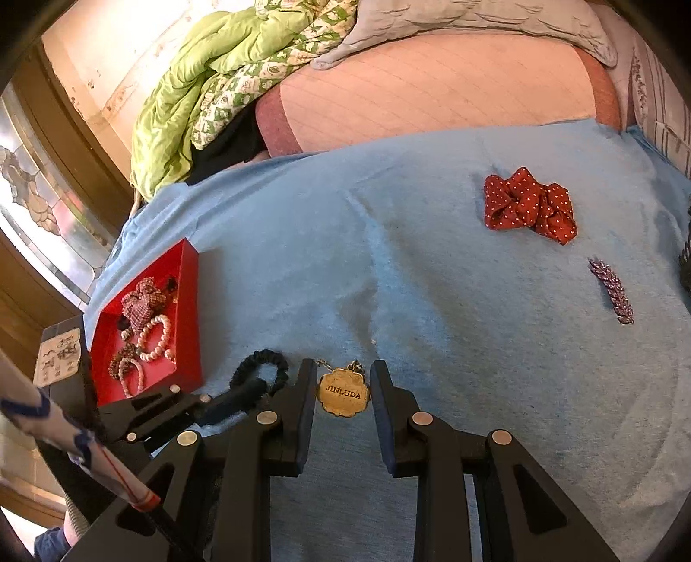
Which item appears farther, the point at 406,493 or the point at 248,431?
the point at 406,493

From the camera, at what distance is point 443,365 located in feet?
0.511

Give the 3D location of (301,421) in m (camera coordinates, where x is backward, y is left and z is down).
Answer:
(-0.080, 0.013, 0.041)

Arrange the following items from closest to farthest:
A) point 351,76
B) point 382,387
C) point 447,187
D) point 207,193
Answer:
point 382,387, point 447,187, point 351,76, point 207,193

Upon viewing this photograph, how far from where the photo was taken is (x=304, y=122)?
434mm

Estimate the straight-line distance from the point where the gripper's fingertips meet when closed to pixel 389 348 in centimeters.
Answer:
5.8

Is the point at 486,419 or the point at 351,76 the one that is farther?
the point at 351,76

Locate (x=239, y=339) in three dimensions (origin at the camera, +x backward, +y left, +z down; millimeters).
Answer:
(-232, 95, 39)

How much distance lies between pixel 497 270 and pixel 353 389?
0.483 ft

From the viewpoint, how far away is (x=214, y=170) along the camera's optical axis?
55.6cm

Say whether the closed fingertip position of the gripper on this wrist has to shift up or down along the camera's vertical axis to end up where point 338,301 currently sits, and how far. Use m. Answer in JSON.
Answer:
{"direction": "up", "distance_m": 0.033}

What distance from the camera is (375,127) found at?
41.2cm

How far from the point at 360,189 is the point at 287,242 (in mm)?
111

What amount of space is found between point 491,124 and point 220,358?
1.773 feet

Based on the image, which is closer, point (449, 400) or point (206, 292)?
point (449, 400)

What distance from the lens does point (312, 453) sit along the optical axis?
0.491 ft

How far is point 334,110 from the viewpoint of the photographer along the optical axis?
0.405 m

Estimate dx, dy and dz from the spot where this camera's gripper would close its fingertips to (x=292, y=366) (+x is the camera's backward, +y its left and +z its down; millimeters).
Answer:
(-67, 38, 16)

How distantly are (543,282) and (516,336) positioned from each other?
0.178ft

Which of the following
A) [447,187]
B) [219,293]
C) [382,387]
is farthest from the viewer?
[219,293]

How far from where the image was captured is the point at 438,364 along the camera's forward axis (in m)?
0.158

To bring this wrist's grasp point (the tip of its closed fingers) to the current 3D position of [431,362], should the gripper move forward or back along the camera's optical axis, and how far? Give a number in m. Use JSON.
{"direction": "forward", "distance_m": 0.031}

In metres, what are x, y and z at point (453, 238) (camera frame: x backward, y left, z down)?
(-0.213, -0.098, -0.052)

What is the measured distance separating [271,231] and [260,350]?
17.0 cm

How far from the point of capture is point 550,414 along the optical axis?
0.109m

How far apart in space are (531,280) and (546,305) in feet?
0.078

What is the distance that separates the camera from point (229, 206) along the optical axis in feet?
1.408
